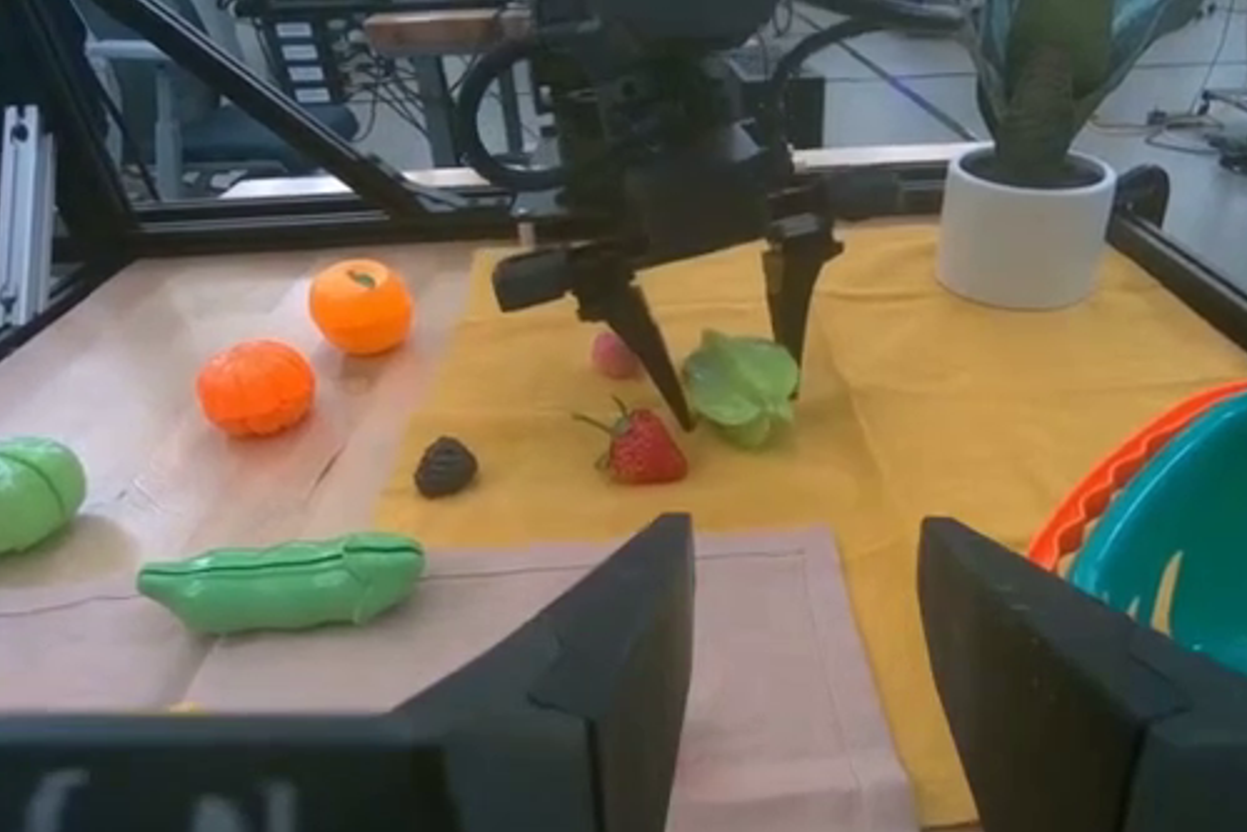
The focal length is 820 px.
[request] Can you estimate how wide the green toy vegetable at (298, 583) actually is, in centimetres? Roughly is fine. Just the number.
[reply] 3
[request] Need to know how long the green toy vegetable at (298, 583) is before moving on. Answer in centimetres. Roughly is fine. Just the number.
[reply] 9
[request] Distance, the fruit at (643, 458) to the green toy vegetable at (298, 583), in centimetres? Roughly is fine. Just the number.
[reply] 14
